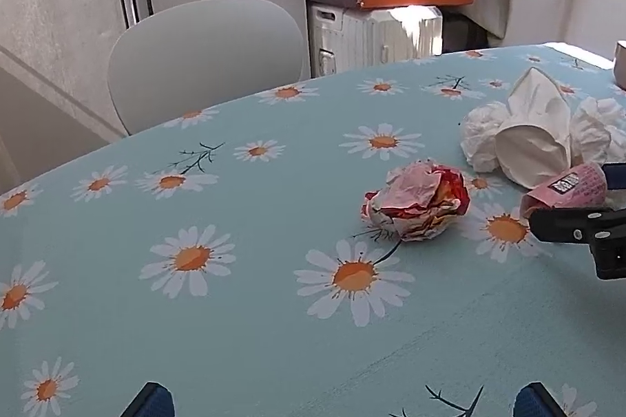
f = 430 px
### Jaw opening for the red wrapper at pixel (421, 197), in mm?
I'd estimate 56 millimeters.

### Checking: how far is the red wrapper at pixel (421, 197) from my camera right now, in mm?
220 millimeters or so.

